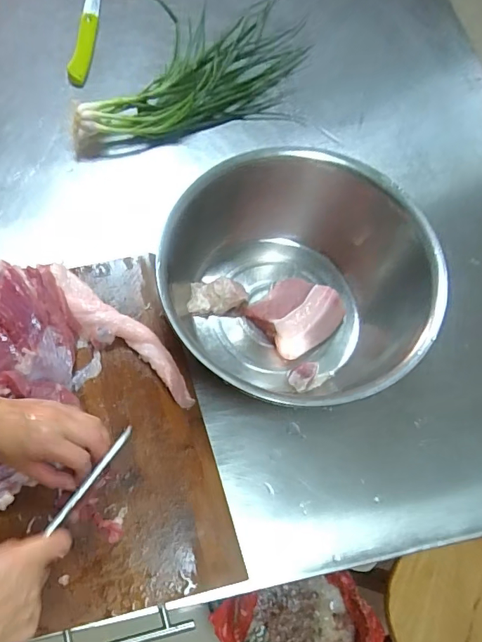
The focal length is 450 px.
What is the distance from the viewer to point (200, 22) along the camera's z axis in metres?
0.728

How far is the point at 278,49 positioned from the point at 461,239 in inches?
13.95

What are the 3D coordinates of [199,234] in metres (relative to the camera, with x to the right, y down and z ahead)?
(-0.058, -0.086, 0.541)

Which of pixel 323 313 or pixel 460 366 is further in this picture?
pixel 460 366

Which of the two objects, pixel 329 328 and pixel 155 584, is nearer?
pixel 155 584

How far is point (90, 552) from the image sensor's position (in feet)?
1.223

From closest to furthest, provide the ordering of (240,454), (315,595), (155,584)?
(155,584) < (240,454) < (315,595)

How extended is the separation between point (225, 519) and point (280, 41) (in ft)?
2.103

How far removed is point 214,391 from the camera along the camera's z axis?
49.5 centimetres

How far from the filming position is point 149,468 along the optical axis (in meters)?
0.426

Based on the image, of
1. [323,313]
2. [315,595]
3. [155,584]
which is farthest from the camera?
[315,595]

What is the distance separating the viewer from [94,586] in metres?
0.358

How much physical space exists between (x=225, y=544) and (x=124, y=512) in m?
0.103

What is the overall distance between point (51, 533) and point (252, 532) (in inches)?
8.09

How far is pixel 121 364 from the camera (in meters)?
0.462

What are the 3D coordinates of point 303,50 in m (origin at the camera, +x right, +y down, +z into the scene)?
(0.063, -0.340, 0.727)

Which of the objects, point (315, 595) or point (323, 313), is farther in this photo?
point (315, 595)

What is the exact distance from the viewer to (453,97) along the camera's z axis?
0.766 m

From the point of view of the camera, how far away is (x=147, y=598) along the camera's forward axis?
1.206 feet

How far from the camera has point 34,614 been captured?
283mm

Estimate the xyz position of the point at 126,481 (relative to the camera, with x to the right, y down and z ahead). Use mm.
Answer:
(-118, 164, 411)

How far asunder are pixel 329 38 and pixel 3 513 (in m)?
0.740

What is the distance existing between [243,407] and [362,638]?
512 mm
